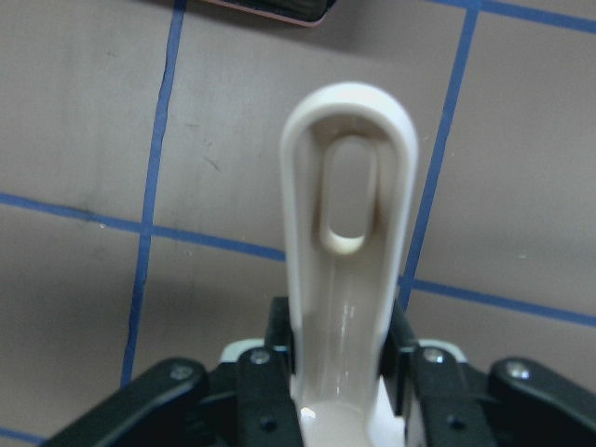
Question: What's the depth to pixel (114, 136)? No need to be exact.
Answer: 0.39 m.

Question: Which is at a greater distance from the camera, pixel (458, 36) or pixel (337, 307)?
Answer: Pixel (458, 36).

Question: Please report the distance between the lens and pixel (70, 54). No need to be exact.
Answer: 0.39 m.

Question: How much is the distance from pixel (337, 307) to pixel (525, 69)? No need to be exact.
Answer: 0.32 m.

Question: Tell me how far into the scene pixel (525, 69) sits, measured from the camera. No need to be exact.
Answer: 0.36 m.

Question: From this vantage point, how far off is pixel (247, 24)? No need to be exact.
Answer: 0.37 m.

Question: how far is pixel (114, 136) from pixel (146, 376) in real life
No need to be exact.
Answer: 0.34 m.

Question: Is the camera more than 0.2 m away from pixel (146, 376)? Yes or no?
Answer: No.

